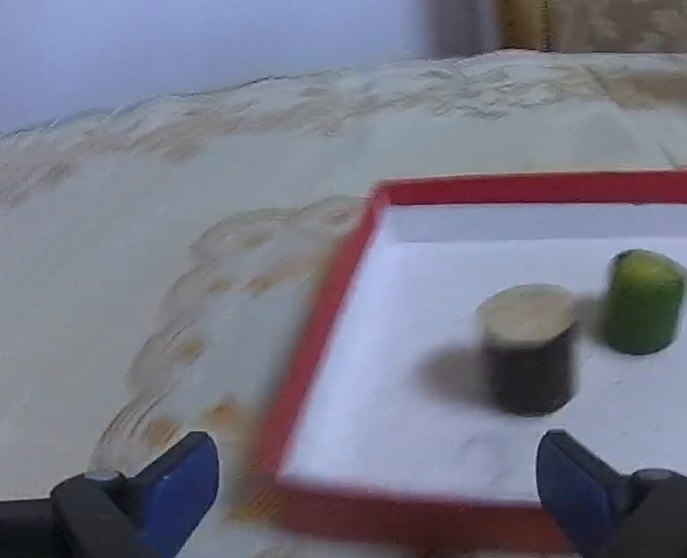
**Find how much deeper the point at (369,343) is than the point at (672,314) in this image. [centimeters] Number only.**
4.6

**How far is the point at (111,225) from where the picture was taken (centimeters)? Number only.**
42.3

**Out of the point at (661,187) and the point at (269,44), which one is the farther away?**
point at (269,44)

**Would the point at (353,360) be more than 50 centimetres from the camera in this shot? Answer yes or no.**
No

**Looking at this photo, what's the depth of the point at (579,98) (centimeters)? Number only.**
48.6

